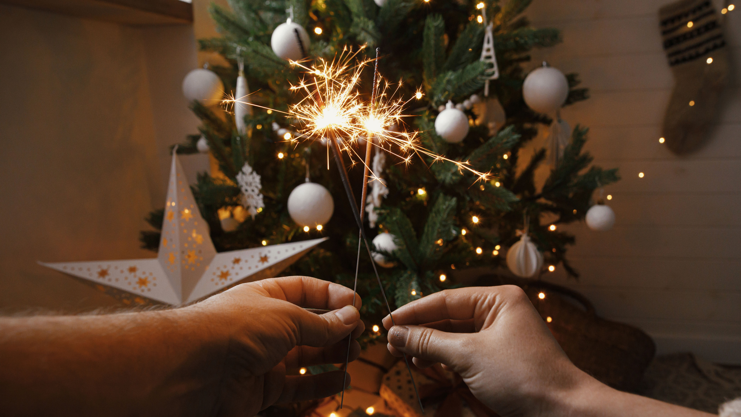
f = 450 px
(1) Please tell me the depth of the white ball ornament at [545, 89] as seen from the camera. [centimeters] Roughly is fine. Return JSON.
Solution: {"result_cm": 61}
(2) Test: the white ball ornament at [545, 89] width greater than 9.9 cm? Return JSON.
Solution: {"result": false}
